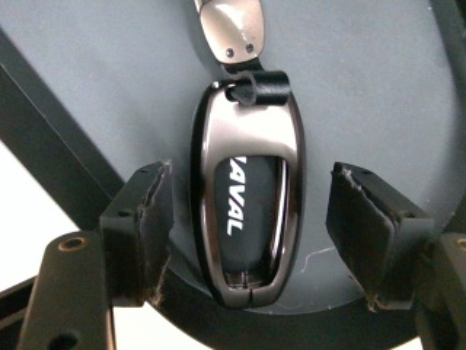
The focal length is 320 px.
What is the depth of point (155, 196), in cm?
8.3
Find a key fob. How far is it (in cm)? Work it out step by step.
Position in the image: (248, 142)
Endpoints: (191, 193), (303, 193)
Size in pixels = 303 - 191 = 112 px
Real size: about 3.5 cm
Depth = focal length * real size / size in pixels = 320 * 3.5 / 112 = 10.0 cm
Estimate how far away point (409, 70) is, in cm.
12.3
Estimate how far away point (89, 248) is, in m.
0.066
